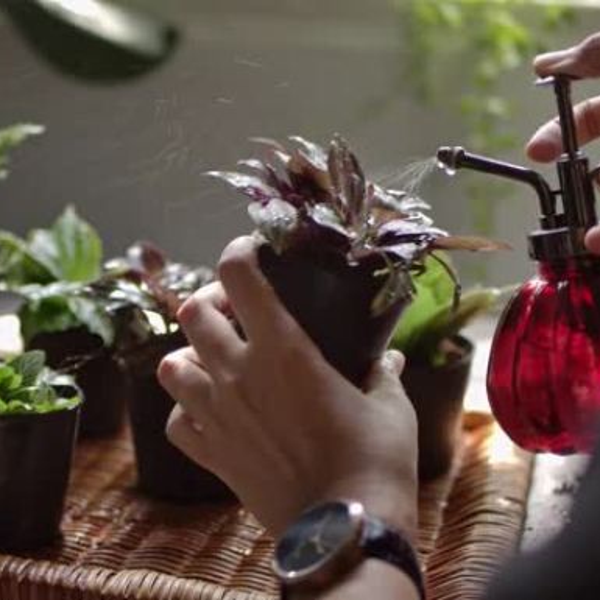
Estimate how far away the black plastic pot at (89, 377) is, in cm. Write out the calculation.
Endpoints: (50, 331), (114, 436)
True size ≈ 8.9 cm
Apparent size = √((114 - 50)² + (436 - 331)²) = 123 px
Focal length ≈ 1380 px
Distance from the camera = focal length · true size / apparent size = 1380 · 8.9 / 123 = 99.9 cm
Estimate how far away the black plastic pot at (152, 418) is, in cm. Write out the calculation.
Endpoints: (153, 335), (204, 503)
True size ≈ 11.6 cm
Apparent size = √((204 - 153)² + (503 - 335)²) = 176 px
Distance from the camera = focal length · true size / apparent size = 1380 · 11.6 / 176 = 91.0 cm
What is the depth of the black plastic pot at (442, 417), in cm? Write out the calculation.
Endpoints: (449, 338), (424, 483)
True size ≈ 9.9 cm
Apparent size = √((449 - 424)² + (483 - 338)²) = 147 px
Distance from the camera = focal length · true size / apparent size = 1380 · 9.9 / 147 = 92.9 cm
